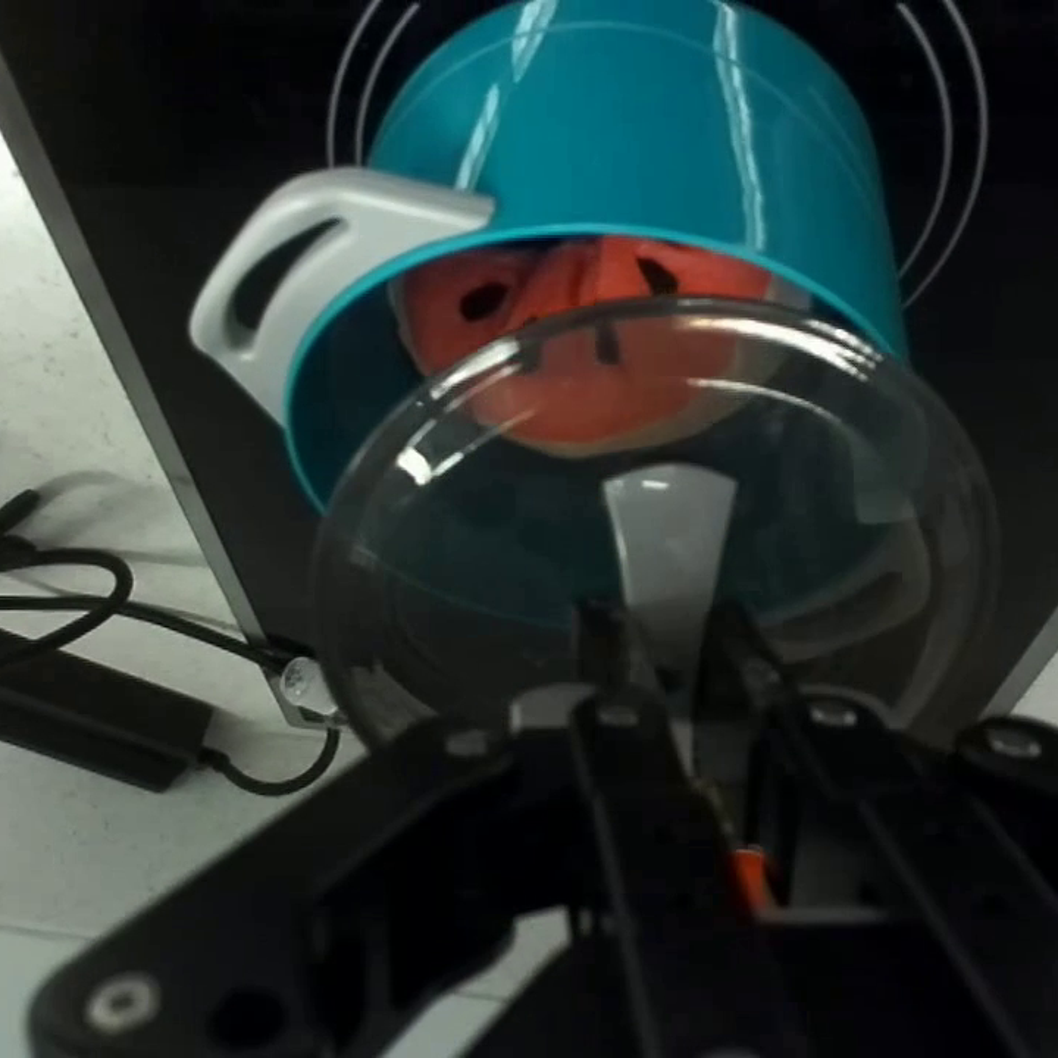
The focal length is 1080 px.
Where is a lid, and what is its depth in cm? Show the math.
Pixel: (679, 457)
Opposite edges: (323, 527), (991, 501)
Size in the image = √((991 - 323)² + (527 - 501)²) = 669 px
Actual size ≈ 10.4 cm
Distance from the camera = focal length · actual size / size in the image = 1080 · 10.4 / 669 = 16.8 cm
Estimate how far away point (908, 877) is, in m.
0.091
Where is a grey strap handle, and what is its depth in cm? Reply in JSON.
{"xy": [391, 215], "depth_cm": 15.7}
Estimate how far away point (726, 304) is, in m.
0.153
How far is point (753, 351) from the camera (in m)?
0.154
